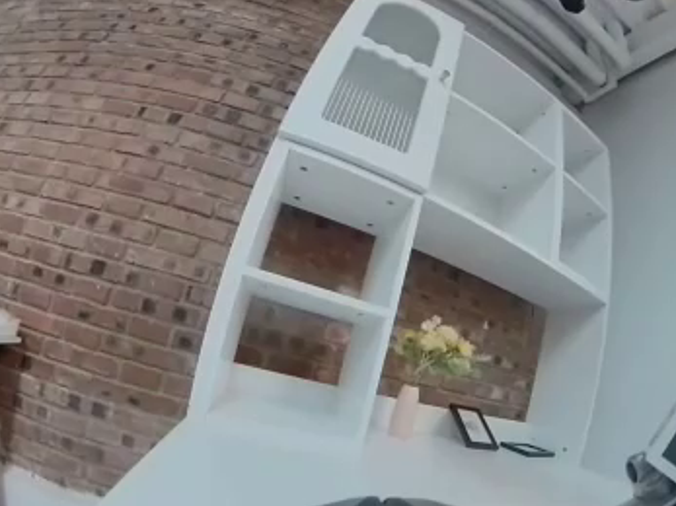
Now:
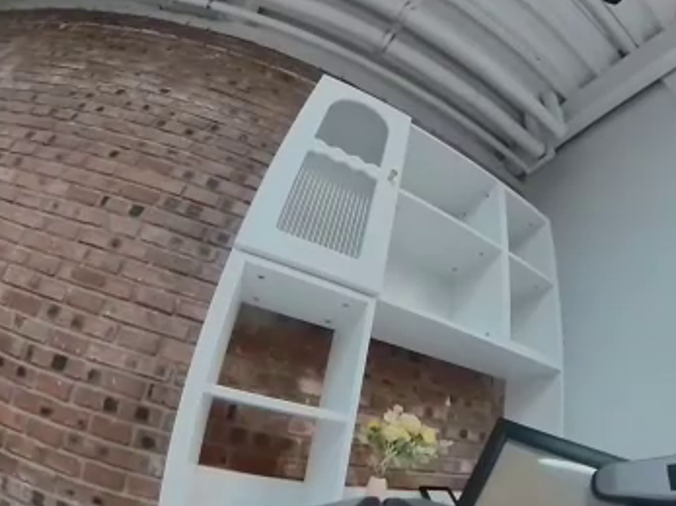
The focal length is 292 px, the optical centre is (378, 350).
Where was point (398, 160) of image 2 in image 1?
[450, 63]
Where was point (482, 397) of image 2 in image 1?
[520, 327]
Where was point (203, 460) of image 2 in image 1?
[238, 359]
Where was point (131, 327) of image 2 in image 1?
[170, 230]
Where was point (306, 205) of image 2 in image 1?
[353, 98]
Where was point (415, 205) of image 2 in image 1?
[468, 109]
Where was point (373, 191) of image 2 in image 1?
[423, 90]
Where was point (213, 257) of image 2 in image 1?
[252, 162]
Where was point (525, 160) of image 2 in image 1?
[584, 87]
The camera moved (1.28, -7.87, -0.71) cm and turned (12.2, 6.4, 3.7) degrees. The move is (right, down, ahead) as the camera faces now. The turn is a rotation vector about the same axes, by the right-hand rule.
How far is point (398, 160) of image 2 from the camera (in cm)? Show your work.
Same point in image 1: (450, 63)
Lens distortion: too large to triangulate
Estimated depth ≈ 69.6 cm
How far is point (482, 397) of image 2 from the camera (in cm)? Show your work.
Same point in image 1: (520, 327)
Lens distortion: too large to triangulate
Estimated depth ≈ 111.2 cm
